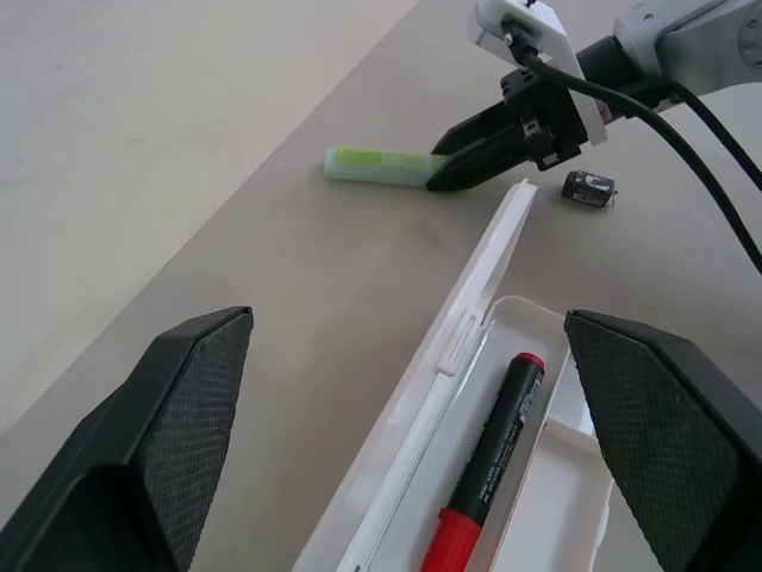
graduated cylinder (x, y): Not visible
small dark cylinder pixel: x=588, y=187
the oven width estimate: No oven in view
